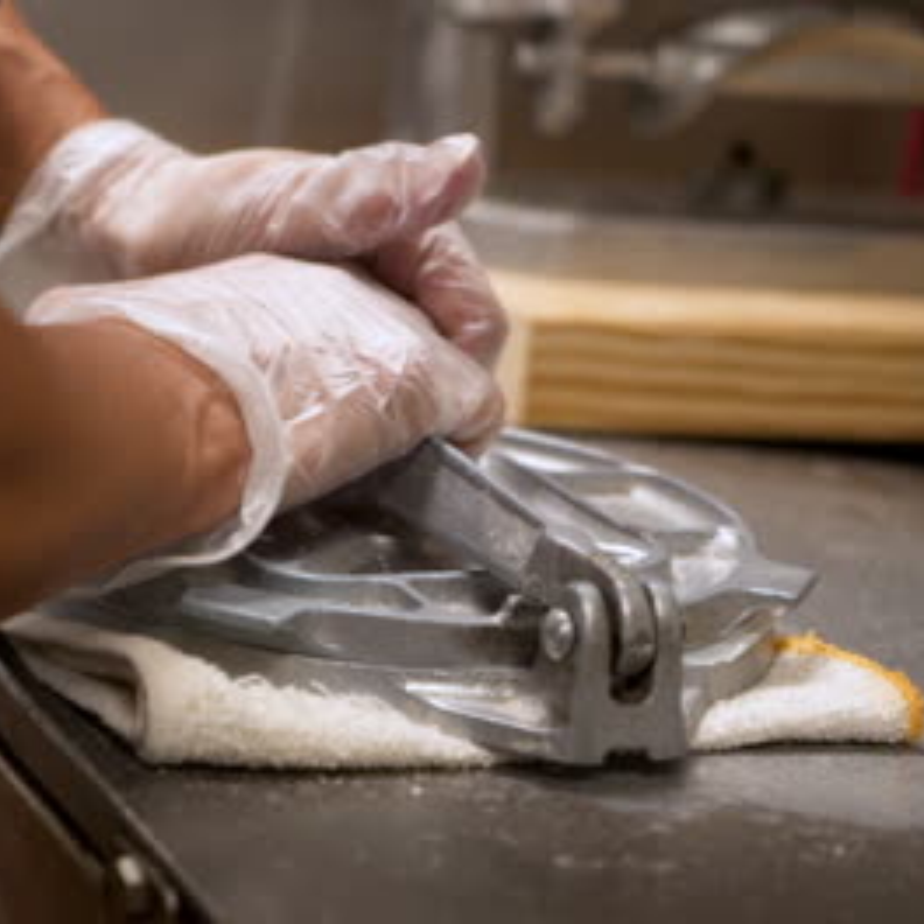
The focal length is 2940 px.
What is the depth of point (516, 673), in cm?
91.2
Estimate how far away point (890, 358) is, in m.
1.319
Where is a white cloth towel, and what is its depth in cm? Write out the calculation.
Location: (376, 733)
Edges: (26, 663), (922, 712)
Size in pixels = sqrt((922 - 26)^2 + (712 - 663)^2) = 897 px
Real size: about 27.1 cm
Depth = focal length * real size / size in pixels = 2940 * 27.1 / 897 = 88.8 cm
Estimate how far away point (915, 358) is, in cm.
131.9
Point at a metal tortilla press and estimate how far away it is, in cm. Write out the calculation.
Location: (491, 600)
Edges: (57, 607), (792, 607)
Size in pixels = 792 - 57 = 735 px
Real size: about 23.0 cm
Depth = focal length * real size / size in pixels = 2940 * 23.0 / 735 = 92.0 cm
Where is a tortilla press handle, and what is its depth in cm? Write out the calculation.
Location: (516, 544)
Edges: (393, 463), (656, 638)
Size in pixels = sqrt((656 - 393)^2 + (638 - 463)^2) = 316 px
Real size: about 10.1 cm
Depth = focal length * real size / size in pixels = 2940 * 10.1 / 316 = 94.0 cm
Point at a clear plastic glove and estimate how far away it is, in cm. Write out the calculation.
Location: (253, 208)
Edges: (15, 208), (463, 236)
Size in pixels = sqrt((463 - 15)^2 + (236 - 208)^2) = 449 px
Real size: about 16.1 cm
Depth = focal length * real size / size in pixels = 2940 * 16.1 / 449 = 105.4 cm
